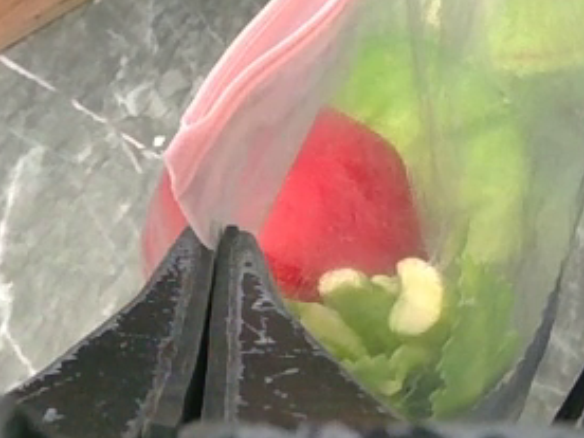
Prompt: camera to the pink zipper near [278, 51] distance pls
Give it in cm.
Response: Roughly 13.9 cm

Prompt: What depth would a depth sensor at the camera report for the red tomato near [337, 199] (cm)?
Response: Roughly 18.2 cm

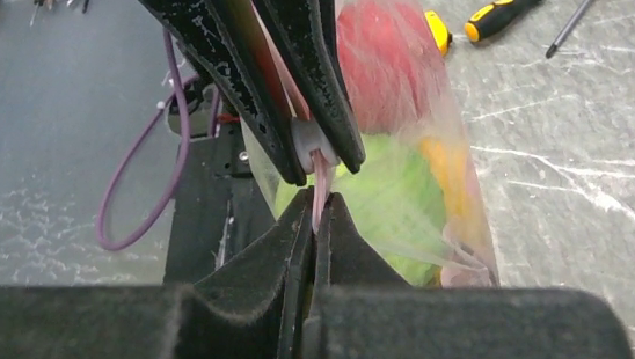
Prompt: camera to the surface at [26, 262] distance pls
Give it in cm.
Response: Roughly 51.6 cm

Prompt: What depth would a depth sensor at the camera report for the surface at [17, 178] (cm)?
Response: Roughly 57.3 cm

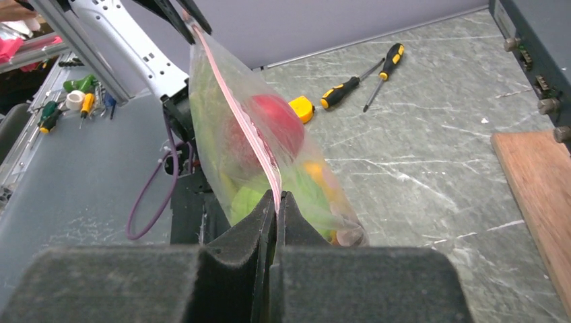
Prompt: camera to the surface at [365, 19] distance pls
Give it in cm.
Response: Roughly 73.6 cm

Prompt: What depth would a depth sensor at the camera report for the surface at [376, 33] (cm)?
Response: Roughly 76.7 cm

